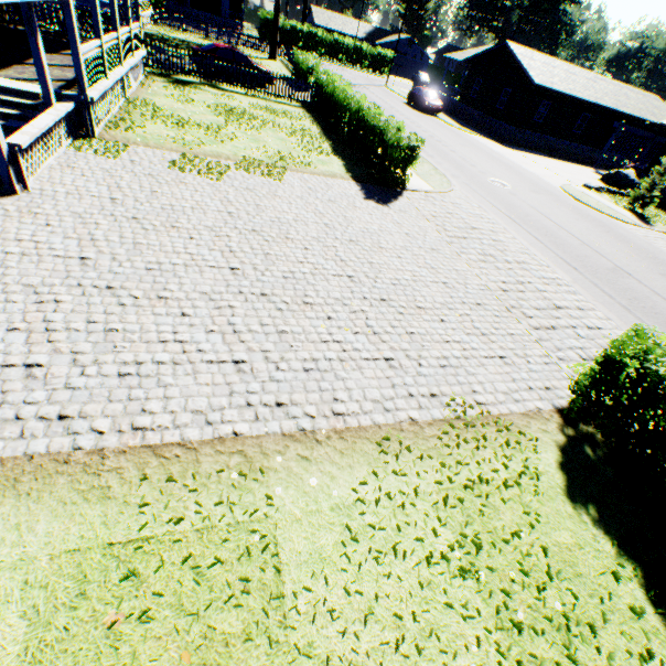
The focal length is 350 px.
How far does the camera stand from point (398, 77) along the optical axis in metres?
59.9

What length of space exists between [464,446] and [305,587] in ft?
9.42

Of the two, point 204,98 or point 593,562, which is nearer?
point 593,562

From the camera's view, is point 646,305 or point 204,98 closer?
point 646,305

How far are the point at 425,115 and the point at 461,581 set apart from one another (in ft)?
119

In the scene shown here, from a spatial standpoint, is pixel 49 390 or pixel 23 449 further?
pixel 49 390

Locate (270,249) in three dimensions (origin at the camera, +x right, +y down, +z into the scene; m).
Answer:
(-1.39, -1.88, 7.92)

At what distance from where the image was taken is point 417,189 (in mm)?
13645

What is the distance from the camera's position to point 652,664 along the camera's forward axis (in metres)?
3.63

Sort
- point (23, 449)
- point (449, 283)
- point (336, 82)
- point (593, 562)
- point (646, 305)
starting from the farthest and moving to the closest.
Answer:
1. point (336, 82)
2. point (646, 305)
3. point (449, 283)
4. point (593, 562)
5. point (23, 449)

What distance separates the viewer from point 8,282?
17.9ft

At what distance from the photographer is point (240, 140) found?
13.3 metres

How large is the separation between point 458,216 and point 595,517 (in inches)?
402

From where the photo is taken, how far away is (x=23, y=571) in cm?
311

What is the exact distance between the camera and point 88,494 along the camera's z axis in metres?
3.63

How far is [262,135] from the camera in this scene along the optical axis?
14541 millimetres

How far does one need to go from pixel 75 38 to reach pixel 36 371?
9.16m

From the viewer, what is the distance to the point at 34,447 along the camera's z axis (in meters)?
3.84

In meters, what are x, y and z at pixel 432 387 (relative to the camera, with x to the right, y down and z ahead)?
(1.67, 0.90, 5.86)

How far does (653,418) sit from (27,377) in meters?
8.23

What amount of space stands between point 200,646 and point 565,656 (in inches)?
137

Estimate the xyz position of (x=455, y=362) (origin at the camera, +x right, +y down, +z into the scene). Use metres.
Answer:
(2.28, 0.53, 6.48)

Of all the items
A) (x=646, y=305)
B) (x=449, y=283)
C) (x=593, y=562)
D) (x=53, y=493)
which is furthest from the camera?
(x=646, y=305)
